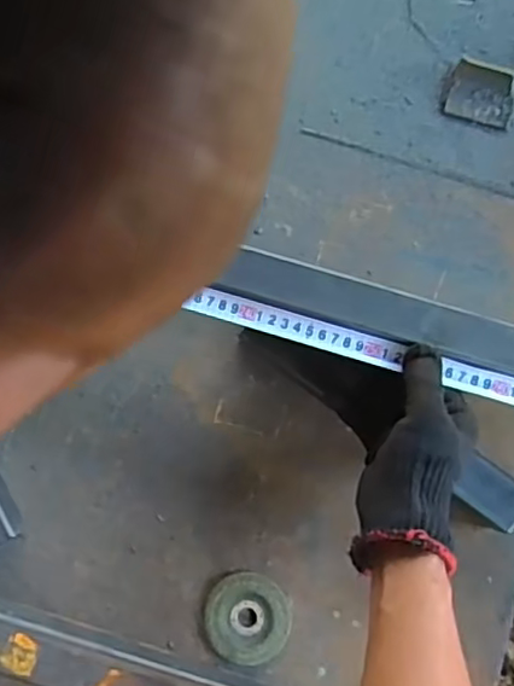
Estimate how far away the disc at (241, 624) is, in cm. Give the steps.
Endpoints: (247, 570), (247, 666)
True size ~ 8.0 cm
Size in the image = 666 - 570 = 96 px
Focal length ~ 700 px
Distance = focal length * true size / size in the image = 700 * 8.0 / 96 = 58.3 cm
